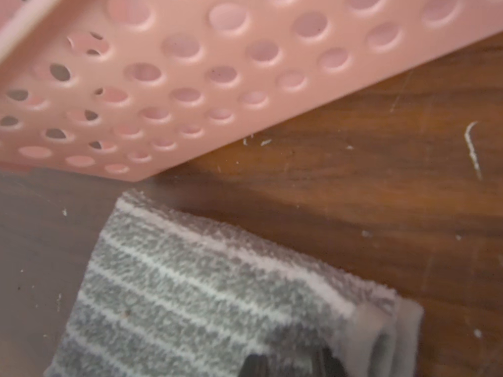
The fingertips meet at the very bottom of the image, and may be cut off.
Quick one: in the hand's frame, is the pink perforated basket @ <203, 13> up or down from the tool line, and how far in m? Count down as positive.
-0.086
Quick one: in the hand's frame, is the cloth @ <193, 295> up or down from the tool line, and how far in m? Count down as positive.
-0.006
what is distance of the cloth @ <193, 295> to the camera
Give it in m.
0.111
Lateral offset direction of the cloth @ <193, 295> relative to the TCP: left or right?
left
left or right for the pink perforated basket @ <203, 13>
left
would 0.009 meters of forward travel leave the gripper short of the pink perforated basket @ <203, 13>
Yes
